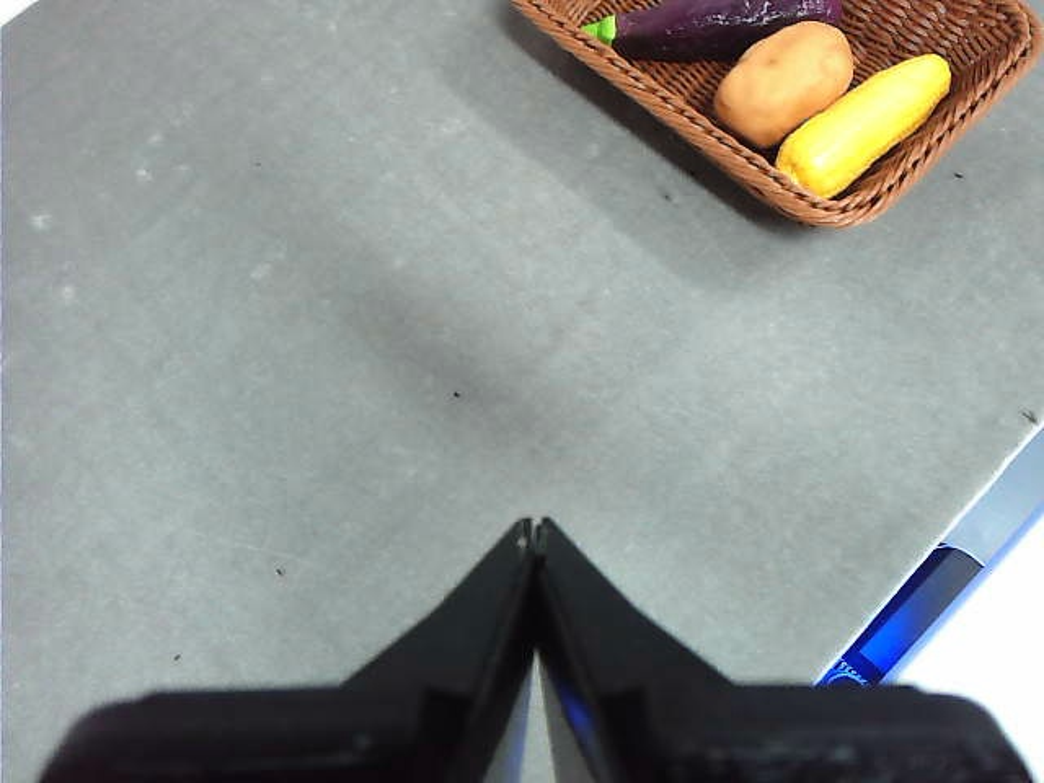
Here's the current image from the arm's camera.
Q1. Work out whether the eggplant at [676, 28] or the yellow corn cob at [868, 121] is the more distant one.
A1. Probably the eggplant.

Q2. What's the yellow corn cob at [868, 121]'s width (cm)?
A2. Maybe 4.2 cm.

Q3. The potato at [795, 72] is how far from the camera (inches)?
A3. Close to 17.7 in.

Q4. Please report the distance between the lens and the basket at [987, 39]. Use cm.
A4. It's 47.3 cm away.

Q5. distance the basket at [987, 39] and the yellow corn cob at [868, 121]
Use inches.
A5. Around 4.8 in, point to point.

